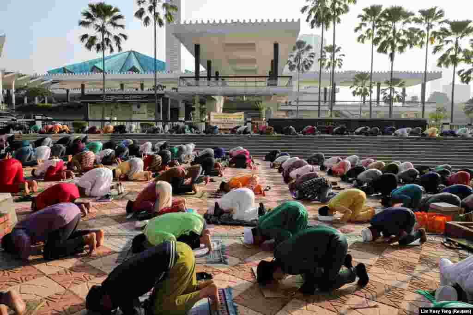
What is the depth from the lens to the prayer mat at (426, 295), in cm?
389.6
